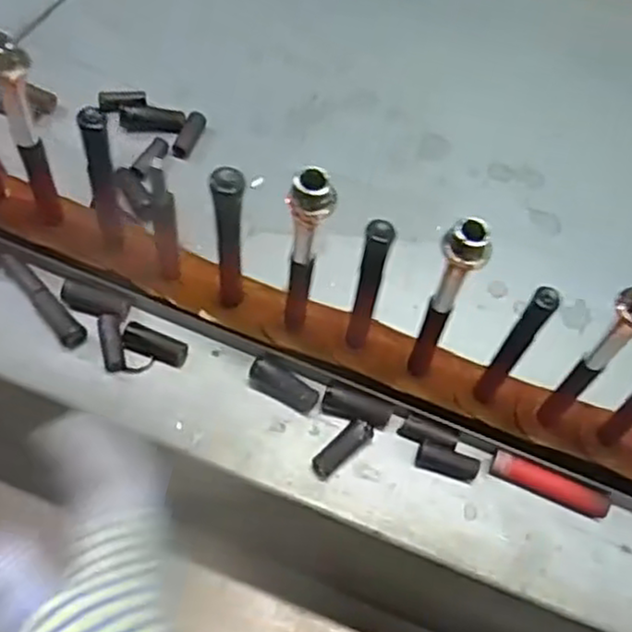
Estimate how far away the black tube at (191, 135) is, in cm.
65.0
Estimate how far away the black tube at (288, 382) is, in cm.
53.0
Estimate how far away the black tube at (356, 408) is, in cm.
53.4
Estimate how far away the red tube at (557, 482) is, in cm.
52.8
